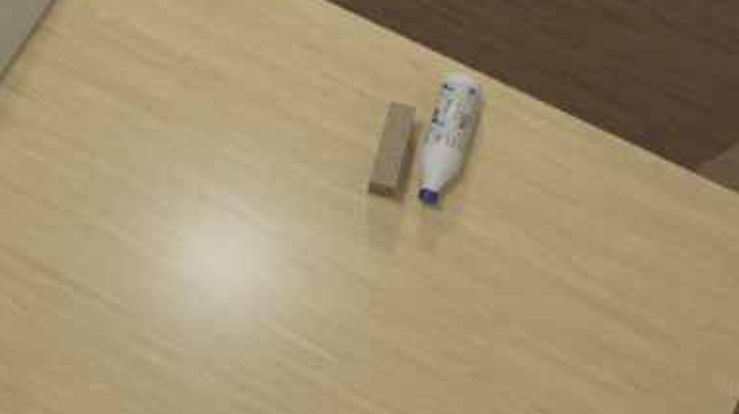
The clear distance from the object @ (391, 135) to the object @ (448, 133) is 2 centimeters.
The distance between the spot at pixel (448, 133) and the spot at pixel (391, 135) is 8 centimeters.
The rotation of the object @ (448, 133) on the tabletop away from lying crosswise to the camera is 73 degrees.
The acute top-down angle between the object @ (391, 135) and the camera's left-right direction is 75 degrees.
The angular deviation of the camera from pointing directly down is 15 degrees.
